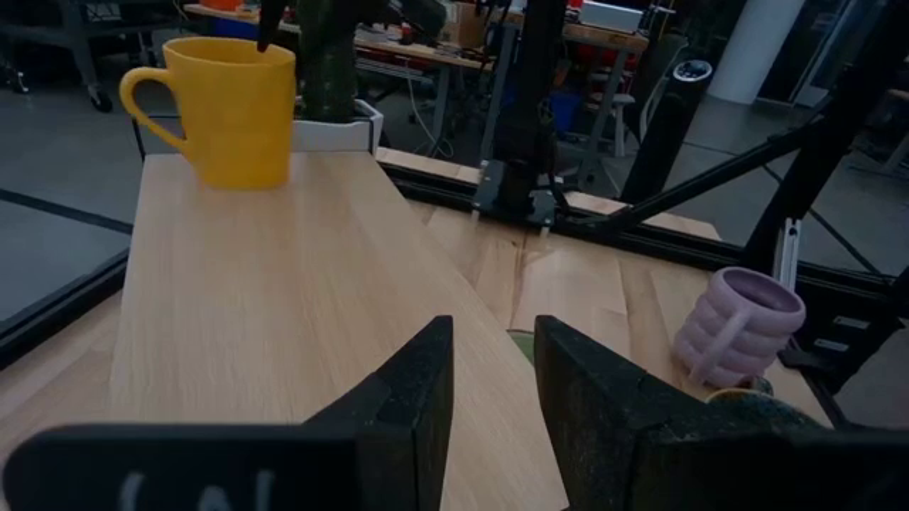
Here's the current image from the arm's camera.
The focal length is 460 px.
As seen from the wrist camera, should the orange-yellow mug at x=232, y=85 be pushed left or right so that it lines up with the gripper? Right
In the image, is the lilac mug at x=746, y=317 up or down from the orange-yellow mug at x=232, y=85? Down
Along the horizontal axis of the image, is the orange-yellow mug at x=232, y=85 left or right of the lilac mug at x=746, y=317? Left
